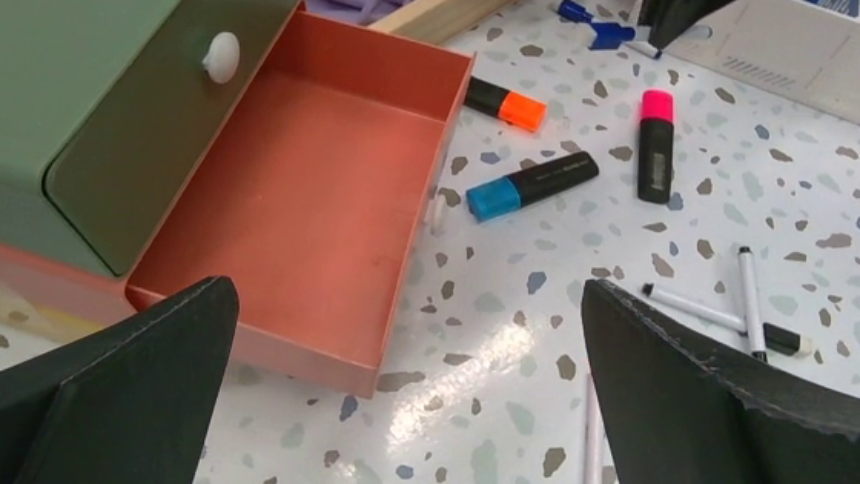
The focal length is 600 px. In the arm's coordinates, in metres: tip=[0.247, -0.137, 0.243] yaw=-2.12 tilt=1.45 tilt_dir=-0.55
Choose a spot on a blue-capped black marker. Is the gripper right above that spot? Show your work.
Blue-capped black marker: pixel (498, 197)
Spot straight below the gripper: (400, 472)
Offset right in the picture ~ 0.064 m
Offset up in the picture ~ 0.180 m
Picture right, in the arm's axes = (cos(yaw), sin(yaw)) = (cos(-2.12), sin(-2.12)) = (-0.522, -0.853)
Picture up, in the arm's axes = (-sin(yaw), cos(yaw)) = (0.853, -0.522)
Move = offset right * picture right + offset up * picture up = 0.064 * (-0.522, -0.853) + 0.180 * (0.853, -0.522) = (0.120, -0.149) m
Target = tip + move = (0.247, -0.137) + (0.120, -0.149) = (0.367, -0.286) m
Distance to move = sqrt(0.120**2 + (-0.149)**2) = 0.191 m
Lined up (within 0.02 m)? 0.191 >= 0.02, so no
